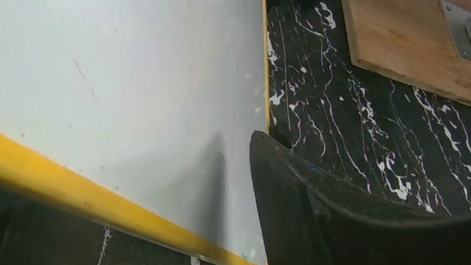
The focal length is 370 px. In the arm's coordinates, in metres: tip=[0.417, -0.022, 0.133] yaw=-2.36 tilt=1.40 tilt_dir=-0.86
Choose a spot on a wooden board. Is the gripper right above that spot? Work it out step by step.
Wooden board: pixel (398, 36)
Where the gripper would land: (111, 201)
Error right in the picture ≈ 0.318 m
Error up in the picture ≈ 0.217 m
Picture right, in the arm's axes = (cos(yaw), sin(yaw)) = (cos(-2.36), sin(-2.36)) = (-0.710, -0.704)
Picture up, in the arm's axes = (-sin(yaw), cos(yaw)) = (0.704, -0.710)
Move = error right × picture right + error up × picture up = 0.318 × (-0.710, -0.704) + 0.217 × (0.704, -0.710) = (-0.073, -0.378) m
Goal = tip + move = (0.417, -0.022) + (-0.073, -0.378) = (0.344, -0.400) m
Length of the move = √((-0.073)² + (-0.378)²) = 0.385 m
Lined up (within 0.02 m)? 0.385 ≥ 0.02, so no
